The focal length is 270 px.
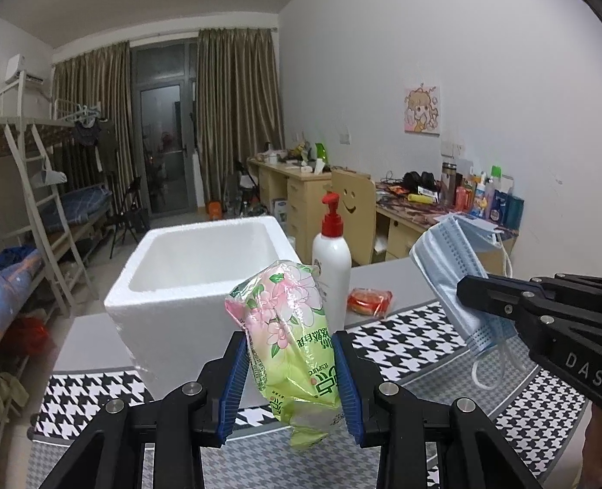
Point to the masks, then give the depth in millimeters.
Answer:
[455,271], 143 millimeters

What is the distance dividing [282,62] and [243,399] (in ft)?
13.155

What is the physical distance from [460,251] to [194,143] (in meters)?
3.853

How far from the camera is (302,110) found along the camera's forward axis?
289.8 centimetres

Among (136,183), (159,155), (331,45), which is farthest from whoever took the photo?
(159,155)

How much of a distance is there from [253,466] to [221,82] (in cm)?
388.5

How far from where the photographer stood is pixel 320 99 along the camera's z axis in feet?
8.106

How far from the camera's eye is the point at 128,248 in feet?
8.199

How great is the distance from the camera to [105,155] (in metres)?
2.445

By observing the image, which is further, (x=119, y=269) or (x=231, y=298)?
(x=119, y=269)

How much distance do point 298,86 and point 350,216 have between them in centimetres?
244.6

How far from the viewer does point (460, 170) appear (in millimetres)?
1150

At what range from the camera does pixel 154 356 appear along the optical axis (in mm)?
192

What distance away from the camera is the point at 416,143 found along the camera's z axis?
1.478 meters

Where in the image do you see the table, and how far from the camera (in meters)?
(386, 271), 0.548 meters

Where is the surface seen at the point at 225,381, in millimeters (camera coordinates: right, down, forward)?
(-25, 46, 78)

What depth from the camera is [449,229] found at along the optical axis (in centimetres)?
14.4

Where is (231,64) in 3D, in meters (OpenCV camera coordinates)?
(-0.918, -2.521, 2.984)

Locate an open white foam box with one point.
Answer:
[201,280]

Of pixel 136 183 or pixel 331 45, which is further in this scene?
pixel 136 183
